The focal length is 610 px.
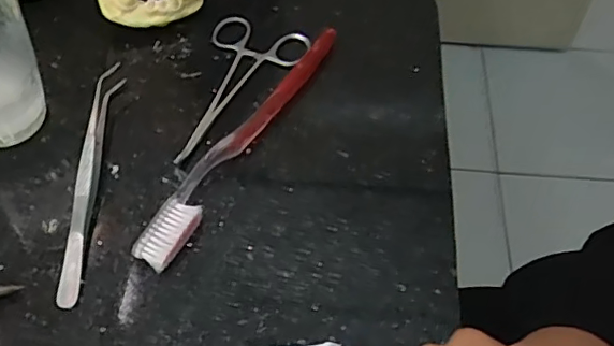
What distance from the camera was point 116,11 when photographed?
387 millimetres

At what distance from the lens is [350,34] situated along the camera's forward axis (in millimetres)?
401

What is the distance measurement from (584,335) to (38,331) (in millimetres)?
256

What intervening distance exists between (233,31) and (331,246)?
0.557 feet

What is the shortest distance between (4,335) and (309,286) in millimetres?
142

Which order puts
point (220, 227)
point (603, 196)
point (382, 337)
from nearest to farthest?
1. point (382, 337)
2. point (220, 227)
3. point (603, 196)

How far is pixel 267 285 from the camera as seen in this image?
295mm

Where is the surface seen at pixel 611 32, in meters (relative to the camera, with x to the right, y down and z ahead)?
(0.697, -0.321, 1.424)

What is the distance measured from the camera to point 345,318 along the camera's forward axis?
286 millimetres

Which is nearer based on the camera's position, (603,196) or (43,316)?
(43,316)

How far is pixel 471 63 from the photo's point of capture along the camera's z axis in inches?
58.64

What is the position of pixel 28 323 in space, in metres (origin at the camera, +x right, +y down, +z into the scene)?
(-0.130, 0.070, 0.281)

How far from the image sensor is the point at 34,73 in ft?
1.079

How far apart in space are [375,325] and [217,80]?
180 mm

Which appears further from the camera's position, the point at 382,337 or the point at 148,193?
the point at 148,193

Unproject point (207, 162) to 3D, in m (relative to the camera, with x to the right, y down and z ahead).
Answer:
(-0.054, -0.006, 0.333)

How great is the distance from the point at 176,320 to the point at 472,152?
4.765 ft

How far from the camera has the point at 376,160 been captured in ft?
1.124

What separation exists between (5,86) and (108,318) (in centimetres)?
13.2

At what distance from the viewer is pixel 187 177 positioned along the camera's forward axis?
12.97 inches

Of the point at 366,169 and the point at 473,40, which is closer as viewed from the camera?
the point at 366,169

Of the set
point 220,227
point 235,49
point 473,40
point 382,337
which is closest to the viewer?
point 382,337

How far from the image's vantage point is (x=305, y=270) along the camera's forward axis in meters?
0.300
